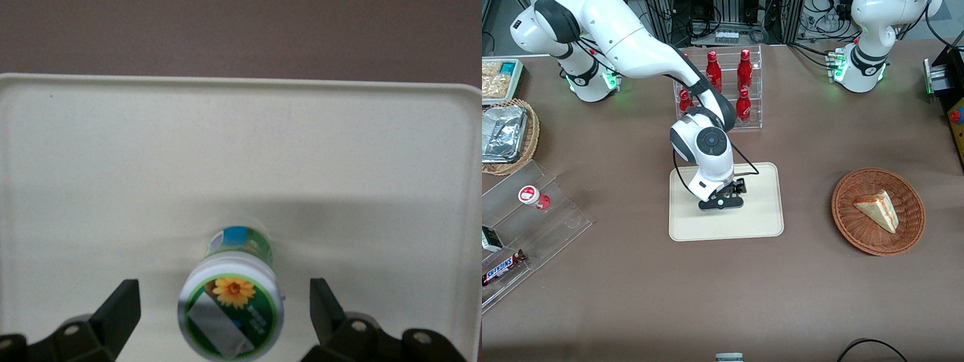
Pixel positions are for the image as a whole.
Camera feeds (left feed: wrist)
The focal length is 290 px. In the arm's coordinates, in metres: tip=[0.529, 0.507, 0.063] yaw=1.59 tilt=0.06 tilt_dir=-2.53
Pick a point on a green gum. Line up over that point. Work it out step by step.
Green gum: pixel (233, 306)
Where the gripper would land: (225, 280)
Error right in the picture: about 0.005 m
Error up in the picture: about -0.004 m
Picture right, in the arm's axes = (cos(yaw), sin(yaw)) = (cos(1.59), sin(1.59)) = (-0.019, 1.000)
Picture up, in the arm's axes = (-sin(yaw), cos(yaw)) = (-1.000, -0.019)
Move = error right * picture right + error up * picture up = 0.005 * (-0.019, 1.000) + (-0.004) * (-1.000, -0.019) = (0.004, 0.005) m
Goal = tip + move = (0.529, 0.507) + (0.004, 0.005) = (0.533, 0.512) m
Distance to move = sqrt(0.004^2 + 0.005^2) = 0.006 m
Lined up before the move (within 0.02 m)? 0.006 < 0.02, so yes
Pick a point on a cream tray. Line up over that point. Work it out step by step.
Cream tray: pixel (150, 150)
Where the gripper would land: (225, 280)
Error right in the picture: about -0.064 m
Error up in the picture: about 0.072 m
Picture right, in the arm's axes = (cos(yaw), sin(yaw)) = (cos(1.59), sin(1.59)) = (-0.019, 1.000)
Picture up, in the arm's axes = (-sin(yaw), cos(yaw)) = (-1.000, -0.019)
Move = error right * picture right + error up * picture up = -0.064 * (-0.019, 1.000) + 0.072 * (-1.000, -0.019) = (-0.071, -0.065) m
Goal = tip + move = (0.529, 0.507) + (-0.071, -0.065) = (0.458, 0.442) m
Distance to move = sqrt((-0.071)^2 + (-0.065)^2) = 0.096 m
Lined up before the move (within 0.02 m)? 0.096 >= 0.02, so no
